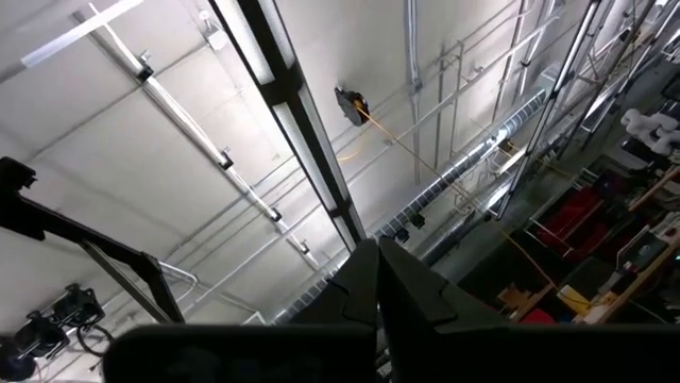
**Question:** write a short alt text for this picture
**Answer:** a tilted view up past a dark gripper toward a workshop's white ceiling with lights, pipes and ductwork.

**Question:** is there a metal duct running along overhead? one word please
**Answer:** yes

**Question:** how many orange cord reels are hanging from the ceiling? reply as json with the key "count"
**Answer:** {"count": 1}

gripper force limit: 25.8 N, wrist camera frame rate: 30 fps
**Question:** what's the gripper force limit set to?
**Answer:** 25.8 N

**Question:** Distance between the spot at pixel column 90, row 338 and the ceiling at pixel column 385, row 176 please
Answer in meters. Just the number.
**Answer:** 3.23

